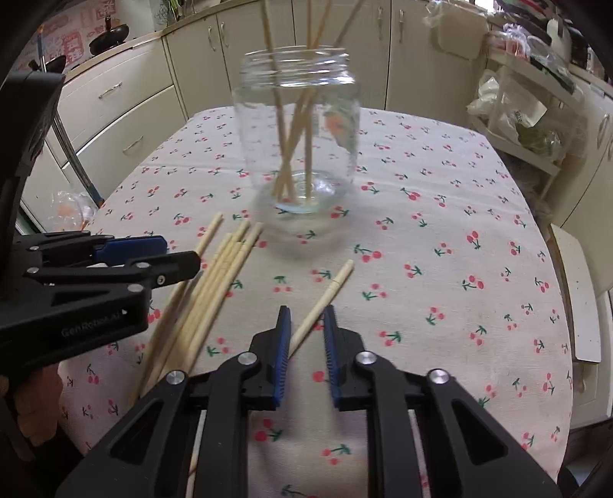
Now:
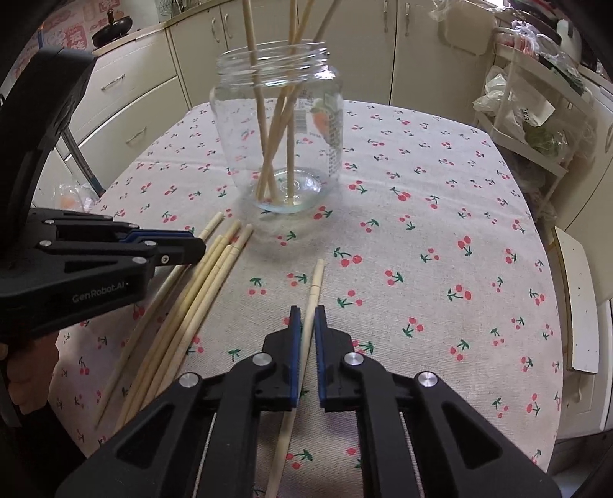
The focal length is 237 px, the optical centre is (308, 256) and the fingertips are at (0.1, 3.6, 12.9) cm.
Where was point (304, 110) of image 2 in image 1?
[317, 114]
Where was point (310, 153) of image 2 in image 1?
[318, 157]
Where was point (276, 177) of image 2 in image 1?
[292, 178]
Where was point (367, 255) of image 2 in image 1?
[386, 250]
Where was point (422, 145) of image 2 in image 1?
[425, 148]
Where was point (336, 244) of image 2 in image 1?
[356, 241]
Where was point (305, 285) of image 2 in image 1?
[330, 281]
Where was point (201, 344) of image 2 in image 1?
[226, 344]
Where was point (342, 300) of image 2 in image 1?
[367, 294]
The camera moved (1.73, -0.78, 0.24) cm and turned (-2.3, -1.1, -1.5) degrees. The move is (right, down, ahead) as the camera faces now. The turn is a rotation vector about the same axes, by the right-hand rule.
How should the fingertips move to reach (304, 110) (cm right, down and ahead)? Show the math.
Same point in image 1: (317, 114)
Lens distortion: too large to triangulate
Depth by eye ≈ 11.2 cm
Right of the camera ≈ -0.2 cm
Down from the camera ≈ -8.1 cm
Offset = (right, down, depth) − fingertips = (-0.2, -8.1, 11.2) − (0.1, 3.6, 12.9) = (-0.3, -11.7, -1.7) cm
Between the fingers? no
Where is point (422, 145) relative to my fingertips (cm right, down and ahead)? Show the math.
Same point in image 1: (425, 148)
Lens distortion: too large to triangulate
Depth by eye ≈ 22.2 cm
Right of the camera ≈ 12.8 cm
Down from the camera ≈ -12.6 cm
Offset = (right, down, depth) − fingertips = (12.8, -12.6, 22.2) − (0.1, 3.6, 12.9) = (12.7, -16.2, 9.3) cm
Between the fingers? no
